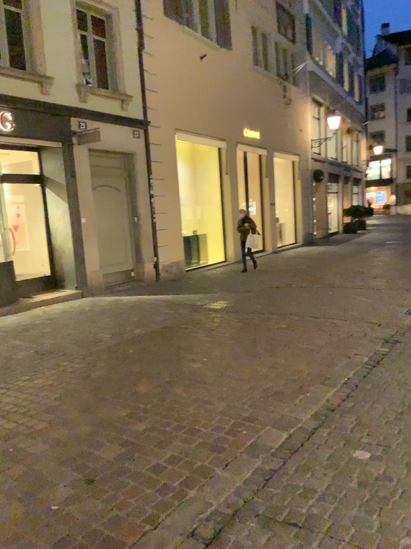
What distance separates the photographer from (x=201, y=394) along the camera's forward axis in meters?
3.52

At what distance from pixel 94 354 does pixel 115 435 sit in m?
1.93

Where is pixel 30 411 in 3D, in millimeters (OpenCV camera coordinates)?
(-1303, 1067, 3383)

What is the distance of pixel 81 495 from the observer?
2.29 metres

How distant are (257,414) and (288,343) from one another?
177 cm

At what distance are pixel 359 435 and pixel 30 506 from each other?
74.0 inches

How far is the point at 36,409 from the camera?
3416 millimetres

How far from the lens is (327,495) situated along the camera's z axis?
7.12ft

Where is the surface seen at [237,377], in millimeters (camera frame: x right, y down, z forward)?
(281, 926, 3859)

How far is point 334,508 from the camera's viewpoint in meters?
2.07

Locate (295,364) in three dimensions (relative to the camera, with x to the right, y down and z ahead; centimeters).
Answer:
(83, 87, 412)

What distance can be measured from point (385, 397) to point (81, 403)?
7.46 ft

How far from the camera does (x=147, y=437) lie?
2.86 meters

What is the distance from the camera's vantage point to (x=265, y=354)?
176 inches

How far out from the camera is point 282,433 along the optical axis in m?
2.84

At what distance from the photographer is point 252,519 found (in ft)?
6.72
